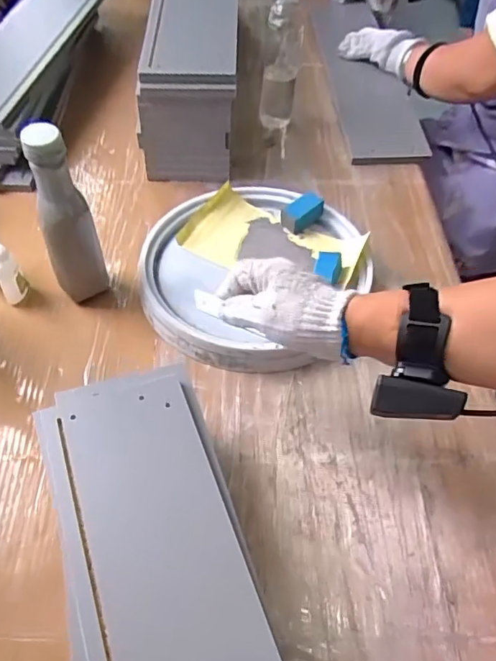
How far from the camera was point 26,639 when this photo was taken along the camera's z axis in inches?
15.01

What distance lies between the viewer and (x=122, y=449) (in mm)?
421

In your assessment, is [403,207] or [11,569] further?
[403,207]

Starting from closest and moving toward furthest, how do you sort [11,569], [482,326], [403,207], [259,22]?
1. [482,326]
2. [11,569]
3. [403,207]
4. [259,22]

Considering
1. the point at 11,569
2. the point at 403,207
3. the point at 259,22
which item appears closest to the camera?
the point at 11,569

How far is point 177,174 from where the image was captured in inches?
33.30

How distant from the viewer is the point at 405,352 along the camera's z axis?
0.396 m

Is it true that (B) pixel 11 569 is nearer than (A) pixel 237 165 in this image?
Yes

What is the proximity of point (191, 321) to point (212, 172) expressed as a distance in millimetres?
334

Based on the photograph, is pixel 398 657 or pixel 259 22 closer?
pixel 398 657

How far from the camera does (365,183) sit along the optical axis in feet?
2.880

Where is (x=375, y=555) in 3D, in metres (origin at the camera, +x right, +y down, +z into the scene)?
(0.124, 0.228, 0.447)

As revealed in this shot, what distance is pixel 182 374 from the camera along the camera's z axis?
0.477m

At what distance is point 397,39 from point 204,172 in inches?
20.73

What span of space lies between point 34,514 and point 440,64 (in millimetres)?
965

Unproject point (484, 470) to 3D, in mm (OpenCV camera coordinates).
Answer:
(253, 162, 518)

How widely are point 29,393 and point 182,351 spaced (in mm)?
227

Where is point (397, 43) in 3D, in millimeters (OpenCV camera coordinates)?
(275, -501, 1104)

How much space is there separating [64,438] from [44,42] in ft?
3.414

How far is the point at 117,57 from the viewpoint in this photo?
129.5 cm

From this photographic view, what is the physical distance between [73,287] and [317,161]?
507 millimetres

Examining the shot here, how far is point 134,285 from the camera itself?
0.691 meters

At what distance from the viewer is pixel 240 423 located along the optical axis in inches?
21.45
